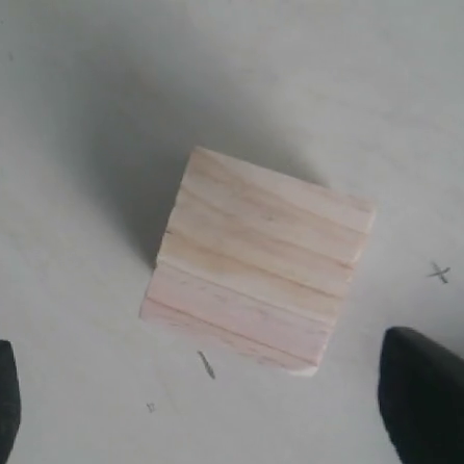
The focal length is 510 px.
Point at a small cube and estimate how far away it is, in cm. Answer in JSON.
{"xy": [261, 245], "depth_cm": 16.5}
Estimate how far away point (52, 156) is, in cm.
23.5
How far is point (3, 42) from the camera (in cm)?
23.6
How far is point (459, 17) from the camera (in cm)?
21.1
